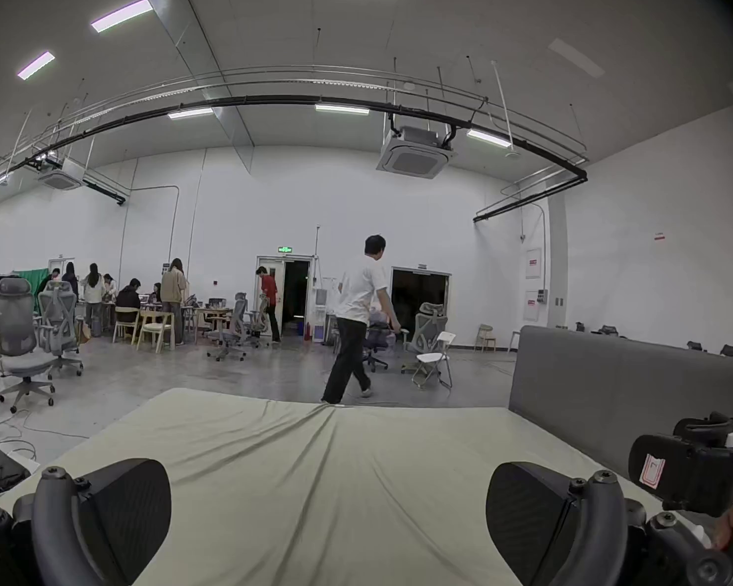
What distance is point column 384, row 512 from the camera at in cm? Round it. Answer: about 59 cm
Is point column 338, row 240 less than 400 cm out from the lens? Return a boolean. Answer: false
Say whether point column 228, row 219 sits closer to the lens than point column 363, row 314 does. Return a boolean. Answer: false
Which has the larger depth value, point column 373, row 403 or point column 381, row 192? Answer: point column 381, row 192
